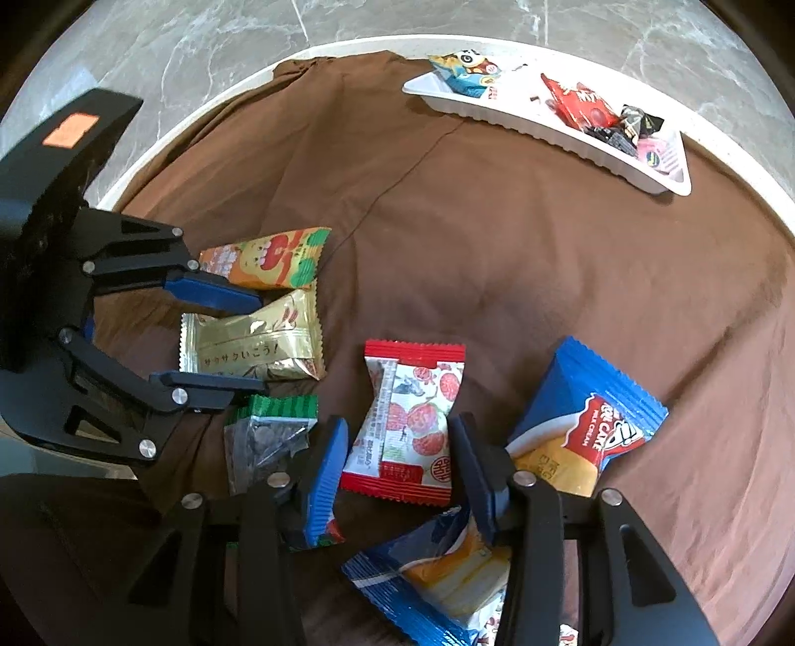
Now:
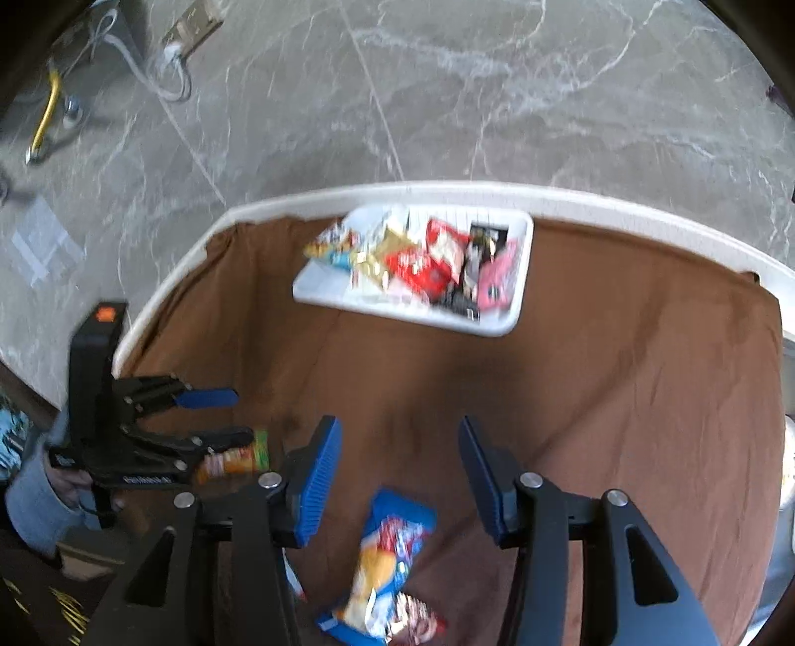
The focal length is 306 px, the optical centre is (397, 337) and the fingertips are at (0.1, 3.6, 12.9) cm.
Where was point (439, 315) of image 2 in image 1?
[601, 144]
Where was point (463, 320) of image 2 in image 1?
[630, 157]
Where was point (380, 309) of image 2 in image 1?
[526, 121]
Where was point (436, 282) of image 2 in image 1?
[595, 118]
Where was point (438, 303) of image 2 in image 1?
[596, 138]
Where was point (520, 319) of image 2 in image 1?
[690, 192]
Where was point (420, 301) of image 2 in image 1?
[574, 129]
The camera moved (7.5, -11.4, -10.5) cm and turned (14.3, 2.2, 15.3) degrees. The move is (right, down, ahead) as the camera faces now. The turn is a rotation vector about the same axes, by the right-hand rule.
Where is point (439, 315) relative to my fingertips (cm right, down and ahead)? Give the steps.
Match in image 1: (601, 144)
Lens distortion: too large to triangulate
Estimated depth ≈ 30.0 cm
Right of the camera = (x - centre x) * depth / focal length = (439 - 397) * 30.0 / 306 = 4.1 cm
Down from the camera = (y - centre y) * depth / focal length = (315 - 337) * 30.0 / 306 = -2.2 cm
From the fingertips = (right, down, depth) - fingertips = (4.1, -2.2, 30.0) - (0.1, 3.6, 12.9) = (4.0, -5.8, 17.1) cm
Between the fingers? no
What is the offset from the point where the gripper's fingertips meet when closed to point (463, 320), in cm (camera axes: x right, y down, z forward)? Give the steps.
Match in image 1: (630, 157)
Lens distortion: too large to triangulate
Estimated depth ≈ 28.8 cm
Right of the camera = (x - centre x) * depth / focal length = (463 - 397) * 28.8 / 306 = 6.2 cm
Down from the camera = (y - centre y) * depth / focal length = (320 - 337) * 28.8 / 306 = -1.6 cm
From the fingertips = (right, down, depth) - fingertips = (6.2, -1.6, 28.8) - (0.1, 3.6, 12.9) = (6.1, -5.2, 15.9) cm
Between the fingers? no
